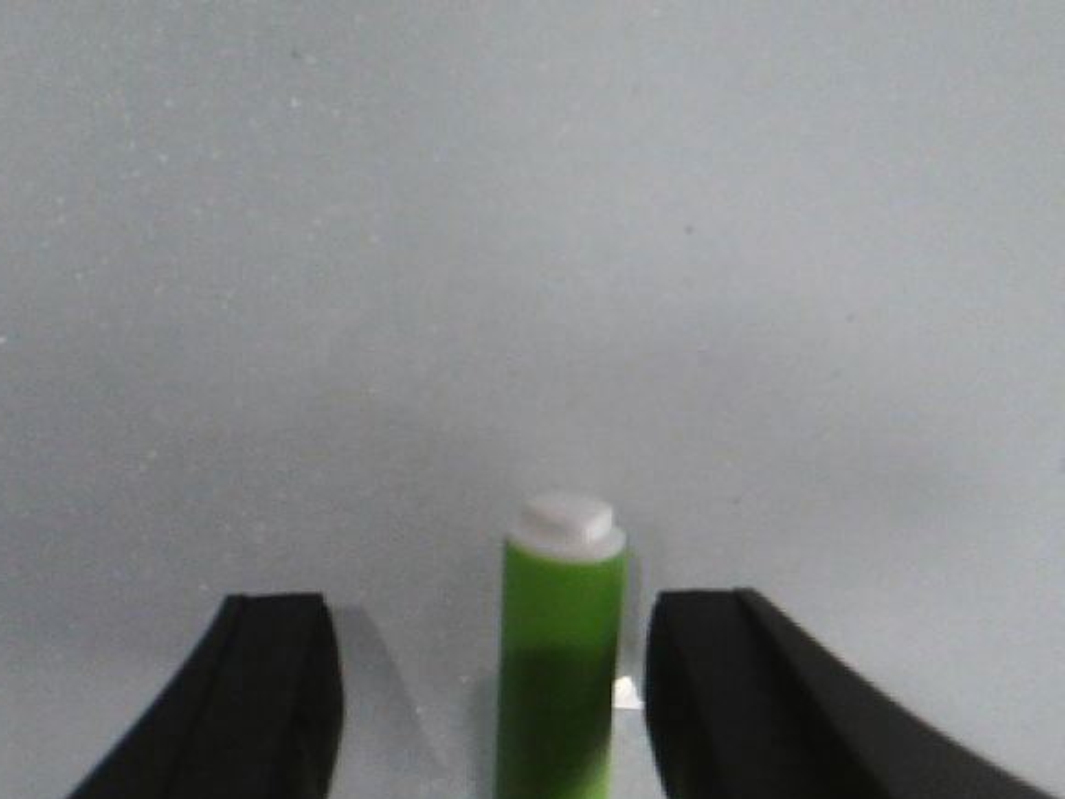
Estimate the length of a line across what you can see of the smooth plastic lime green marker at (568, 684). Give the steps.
True span: about 1.5 cm
Opposite edges: (500, 681), (612, 687)
Apparent span = sqrt((612 - 500)^2 + (687 - 681)^2) = 112 px
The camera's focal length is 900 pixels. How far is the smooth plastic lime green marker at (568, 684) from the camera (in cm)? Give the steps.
Depth = focal length * true span / apparent span = 900 * 1.5 / 112 = 12.1 cm
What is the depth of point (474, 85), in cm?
11.6
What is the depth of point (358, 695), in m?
0.130
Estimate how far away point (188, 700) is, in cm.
9.2
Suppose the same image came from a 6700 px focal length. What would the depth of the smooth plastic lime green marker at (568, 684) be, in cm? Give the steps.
Depth = focal length * true span / apparent span = 6700 * 1.5 / 112 = 89.7 cm
